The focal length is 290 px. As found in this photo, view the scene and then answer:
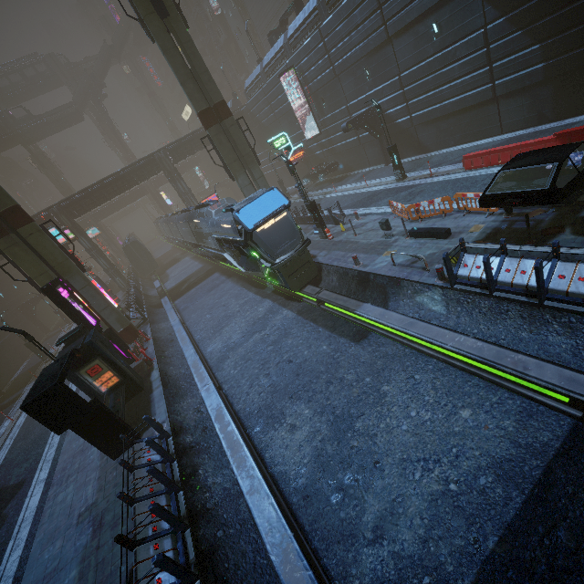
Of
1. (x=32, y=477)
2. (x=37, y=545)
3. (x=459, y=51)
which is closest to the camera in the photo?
(x=37, y=545)

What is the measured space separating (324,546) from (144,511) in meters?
4.53

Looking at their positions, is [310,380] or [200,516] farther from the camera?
[310,380]

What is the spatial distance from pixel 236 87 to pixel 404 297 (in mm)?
62513

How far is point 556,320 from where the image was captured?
7289 millimetres

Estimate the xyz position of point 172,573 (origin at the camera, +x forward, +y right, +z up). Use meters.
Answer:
(5.73, -2.35, -5.52)

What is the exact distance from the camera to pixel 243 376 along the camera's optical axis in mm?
12977

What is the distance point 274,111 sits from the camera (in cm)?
3553

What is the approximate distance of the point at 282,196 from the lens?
46.0 feet

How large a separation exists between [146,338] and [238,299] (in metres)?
6.44

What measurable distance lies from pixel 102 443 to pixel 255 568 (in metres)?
7.04

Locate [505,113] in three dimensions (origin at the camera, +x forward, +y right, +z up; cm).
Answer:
(1797, 1317, 1098)

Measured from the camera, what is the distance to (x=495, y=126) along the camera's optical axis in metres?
18.8

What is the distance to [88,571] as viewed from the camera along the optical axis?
7.49m

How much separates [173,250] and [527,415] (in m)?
57.9

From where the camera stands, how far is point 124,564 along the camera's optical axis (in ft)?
23.6

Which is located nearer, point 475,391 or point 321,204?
point 475,391

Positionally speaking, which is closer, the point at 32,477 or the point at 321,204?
the point at 32,477

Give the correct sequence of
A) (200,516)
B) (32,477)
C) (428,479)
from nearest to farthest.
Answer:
(428,479), (200,516), (32,477)

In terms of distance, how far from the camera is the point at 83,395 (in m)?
16.9

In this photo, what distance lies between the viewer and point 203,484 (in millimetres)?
8695

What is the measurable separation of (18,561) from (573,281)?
17444 mm

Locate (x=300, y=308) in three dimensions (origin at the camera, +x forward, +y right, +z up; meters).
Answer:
(15.35, 0.46, -0.89)
